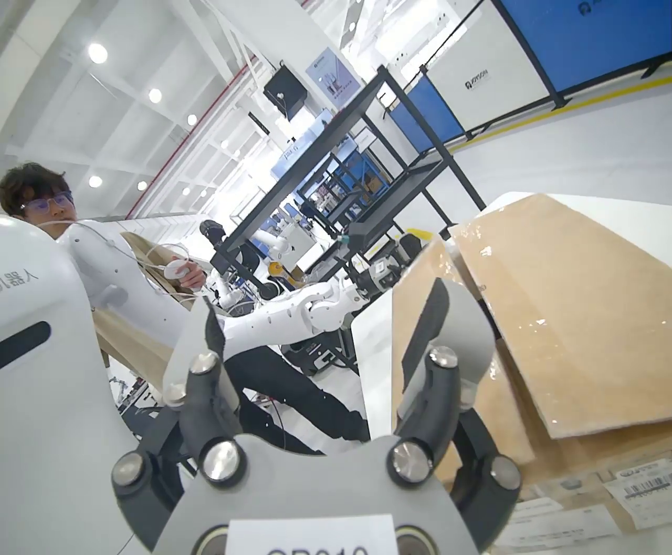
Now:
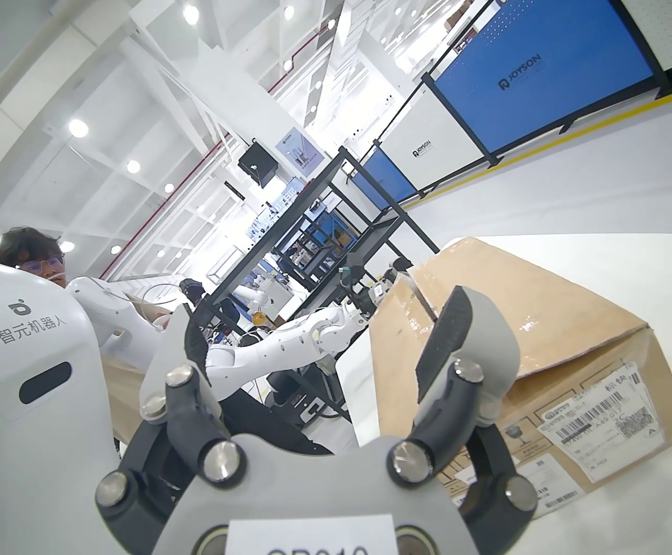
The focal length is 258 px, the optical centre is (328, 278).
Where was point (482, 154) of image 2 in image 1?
[547, 92]
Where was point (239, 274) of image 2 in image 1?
[254, 219]
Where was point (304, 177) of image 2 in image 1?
[336, 108]
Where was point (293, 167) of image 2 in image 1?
[324, 96]
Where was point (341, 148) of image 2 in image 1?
[380, 69]
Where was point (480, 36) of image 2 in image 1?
out of view
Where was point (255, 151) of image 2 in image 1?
[282, 76]
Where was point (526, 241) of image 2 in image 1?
[603, 207]
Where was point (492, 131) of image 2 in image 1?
[563, 65]
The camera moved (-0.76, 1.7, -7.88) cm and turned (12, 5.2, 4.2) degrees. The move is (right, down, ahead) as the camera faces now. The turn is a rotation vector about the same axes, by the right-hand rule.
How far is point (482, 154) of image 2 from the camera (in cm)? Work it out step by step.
Match in image 1: (547, 92)
Lens distortion: too large to triangulate
Estimated depth ≈ 256.1 cm
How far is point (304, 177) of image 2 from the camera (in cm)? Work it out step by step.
Match in image 1: (336, 108)
Lens distortion: too large to triangulate
Estimated depth ≈ 384.2 cm
